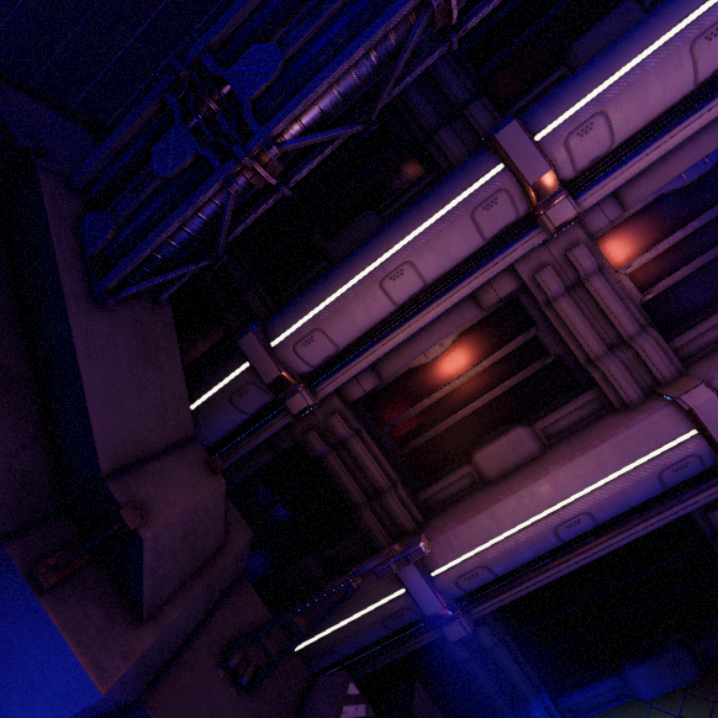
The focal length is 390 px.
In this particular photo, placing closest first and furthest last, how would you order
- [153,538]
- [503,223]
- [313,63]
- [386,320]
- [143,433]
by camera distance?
[313,63], [153,538], [143,433], [503,223], [386,320]

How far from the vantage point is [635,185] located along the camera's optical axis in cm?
626

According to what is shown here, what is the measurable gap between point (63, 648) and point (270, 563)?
5162 millimetres

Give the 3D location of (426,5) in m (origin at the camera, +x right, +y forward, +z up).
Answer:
(0.62, 3.58, 3.20)

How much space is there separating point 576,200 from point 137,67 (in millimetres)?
6389

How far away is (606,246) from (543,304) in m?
1.48

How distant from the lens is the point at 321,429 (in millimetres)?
7553

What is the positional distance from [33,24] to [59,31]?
0.81 feet

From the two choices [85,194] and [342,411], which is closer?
[85,194]

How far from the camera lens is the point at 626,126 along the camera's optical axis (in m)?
5.40

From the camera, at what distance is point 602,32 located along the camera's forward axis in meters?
5.98

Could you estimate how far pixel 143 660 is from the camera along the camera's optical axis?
4.31 meters

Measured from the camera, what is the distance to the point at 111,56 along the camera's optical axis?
5.10 metres

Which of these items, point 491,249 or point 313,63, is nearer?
point 313,63

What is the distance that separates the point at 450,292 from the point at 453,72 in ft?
12.0

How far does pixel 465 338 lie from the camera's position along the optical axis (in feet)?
23.8

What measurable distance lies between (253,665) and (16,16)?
317 inches

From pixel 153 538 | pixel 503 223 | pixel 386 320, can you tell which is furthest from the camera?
pixel 386 320

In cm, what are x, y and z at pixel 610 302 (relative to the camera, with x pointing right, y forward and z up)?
(407, 624, 91)

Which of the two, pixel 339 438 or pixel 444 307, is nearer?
pixel 444 307

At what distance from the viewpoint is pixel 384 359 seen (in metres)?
7.49

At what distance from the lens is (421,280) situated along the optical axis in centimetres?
627

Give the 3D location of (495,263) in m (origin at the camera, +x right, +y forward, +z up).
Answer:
(2.15, 6.12, 1.49)
